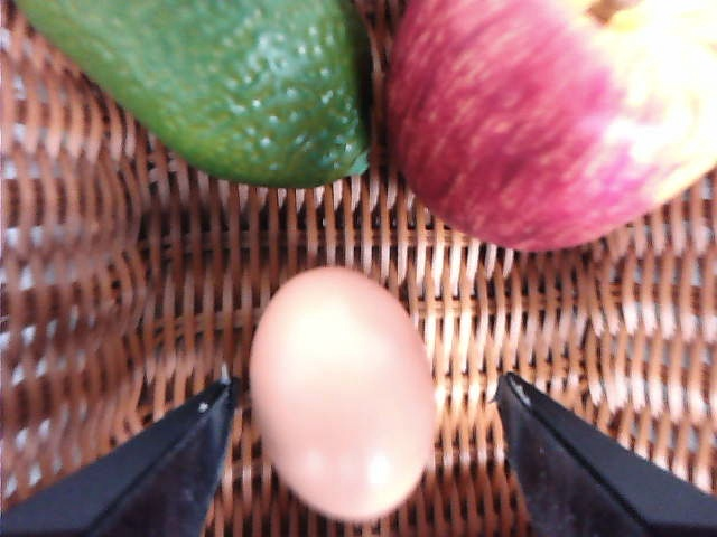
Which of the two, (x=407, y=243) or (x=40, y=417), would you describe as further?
(x=407, y=243)

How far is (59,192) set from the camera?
11.8 cm

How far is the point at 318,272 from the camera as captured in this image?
12.0 centimetres

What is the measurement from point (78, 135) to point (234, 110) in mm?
49

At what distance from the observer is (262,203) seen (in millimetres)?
144

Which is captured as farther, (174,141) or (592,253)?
(592,253)

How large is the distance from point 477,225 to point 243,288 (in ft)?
0.229

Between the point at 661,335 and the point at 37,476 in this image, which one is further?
the point at 661,335

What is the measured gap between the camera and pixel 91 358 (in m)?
0.124

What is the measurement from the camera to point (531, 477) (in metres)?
0.106

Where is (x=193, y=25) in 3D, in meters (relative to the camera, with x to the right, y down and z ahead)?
(-0.032, -0.043, 0.091)

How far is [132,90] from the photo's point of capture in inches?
3.86

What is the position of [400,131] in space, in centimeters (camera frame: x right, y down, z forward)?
(0.6, -2.9, 10.9)

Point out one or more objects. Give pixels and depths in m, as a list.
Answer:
- bumpy green fruit (225, 91): 0.097 m
- egg (342, 392): 0.109 m

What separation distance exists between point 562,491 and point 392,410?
0.037m

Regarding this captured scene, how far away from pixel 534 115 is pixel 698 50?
1.12 inches

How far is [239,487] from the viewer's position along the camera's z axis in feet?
0.486

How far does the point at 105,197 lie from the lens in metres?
0.130
